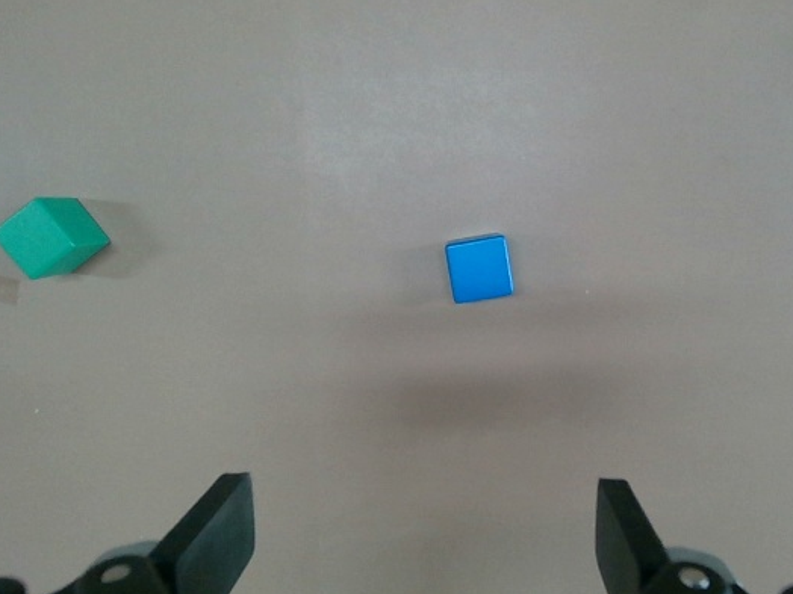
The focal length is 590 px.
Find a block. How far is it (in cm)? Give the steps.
Pixel: (52, 233)
Edges: (26, 205), (75, 268)
Span in the image = √((75 - 26)² + (268 - 205)²) = 80 px
Physical span ≈ 6.3 cm
Depth = focal length · physical span / span in the image = 590 · 6.3 / 80 = 46.5 cm
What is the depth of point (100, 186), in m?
0.511
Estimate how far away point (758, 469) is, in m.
0.561
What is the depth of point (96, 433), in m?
0.543
